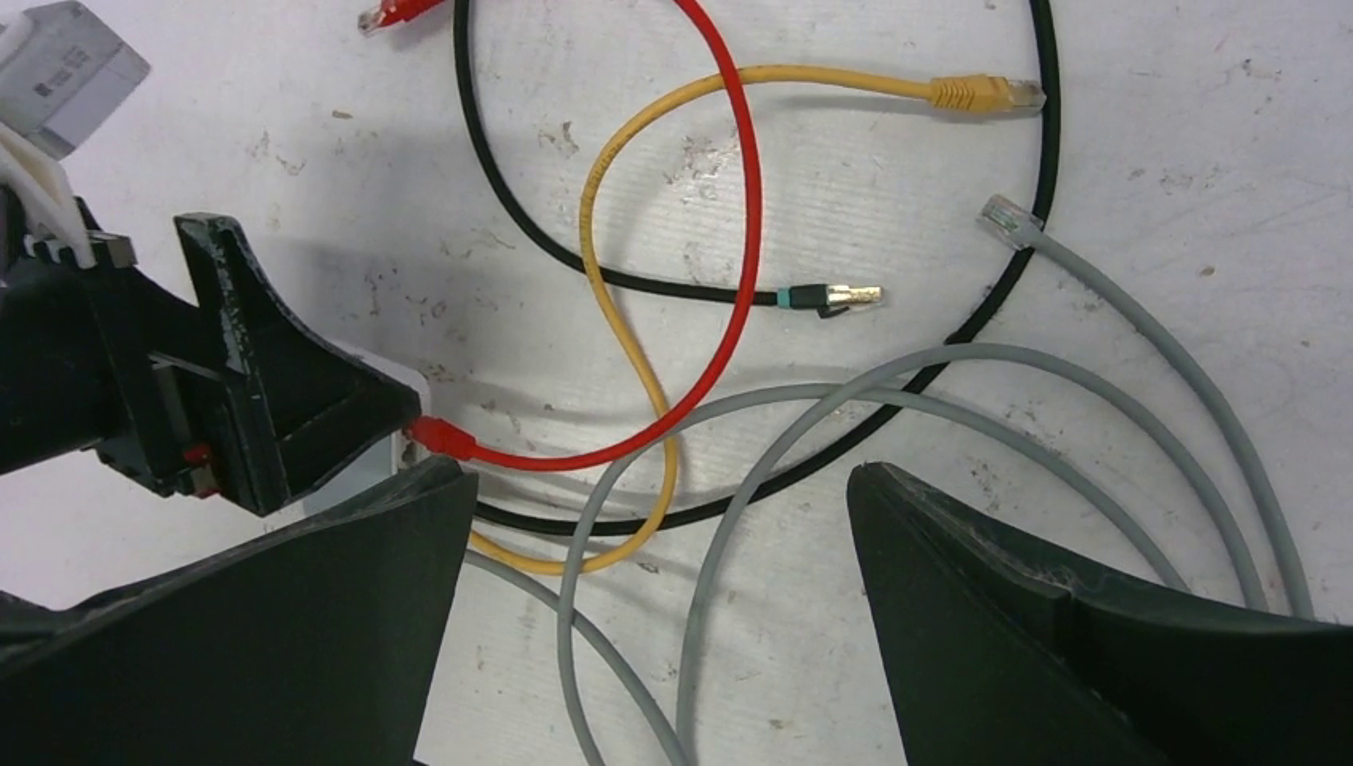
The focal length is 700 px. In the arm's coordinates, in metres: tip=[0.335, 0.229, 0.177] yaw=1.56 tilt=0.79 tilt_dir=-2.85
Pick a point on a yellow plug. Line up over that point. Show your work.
Yellow plug: at (978, 94)
Spot straight below the gripper: (770, 376)
Gap right in the picture ≈ 0.079 m
Gap up in the picture ≈ 0.112 m
Picture right, in the arm's axes = (cos(yaw), sin(yaw)) = (cos(1.56), sin(1.56)) = (0.011, 1.000)
Picture up, in the arm's axes = (-sin(yaw), cos(yaw)) = (-1.000, 0.011)
Move = gap right × picture right + gap up × picture up = 0.079 × (0.011, 1.000) + 0.112 × (-1.000, 0.011) = (-0.111, 0.080) m
Goal = tip + move = (0.335, 0.229) + (-0.111, 0.080) = (0.224, 0.309) m
Length of the move = √((-0.111)² + 0.080²) = 0.137 m
Lined up before the move (within 0.02 m)? 0.137 ≥ 0.02, so no
